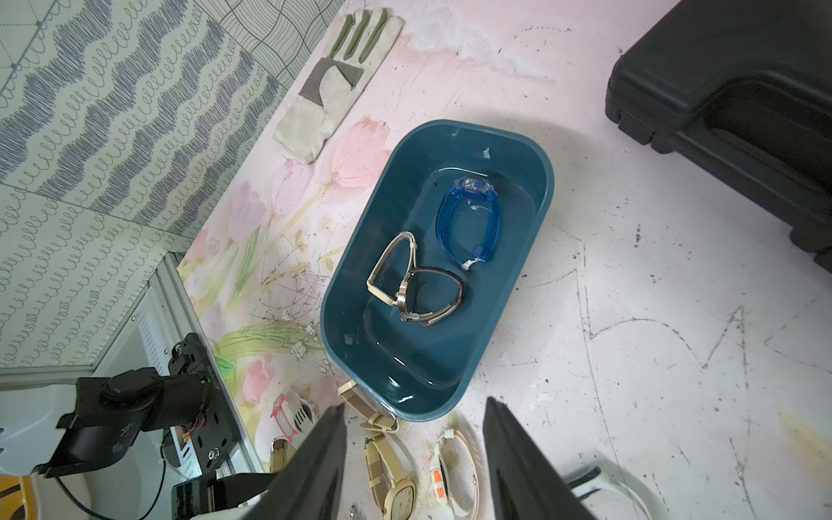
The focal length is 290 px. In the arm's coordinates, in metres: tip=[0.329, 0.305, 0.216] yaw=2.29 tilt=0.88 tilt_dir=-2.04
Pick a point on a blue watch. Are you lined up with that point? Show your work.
Blue watch: at (472, 188)
Going straight down, the gripper lands at: (501, 384)
Offset right in the image: about -0.007 m
Offset up in the image: about 0.168 m
Image right, in the arm's axes = (cos(yaw), sin(yaw)) = (cos(2.29), sin(2.29)) = (-0.659, 0.752)
Image up, in the arm's axes = (-sin(yaw), cos(yaw)) = (-0.752, -0.659)
Move = offset right * image right + offset up * image up = -0.007 * (-0.659, 0.752) + 0.168 * (-0.752, -0.659) = (-0.122, -0.116) m
Target = tip + move = (0.329, 0.305) + (-0.122, -0.116) = (0.207, 0.189) m
Distance to move = sqrt((-0.122)^2 + (-0.116)^2) = 0.168 m
Lined up (within 0.02 m)? 0.168 >= 0.02, so no
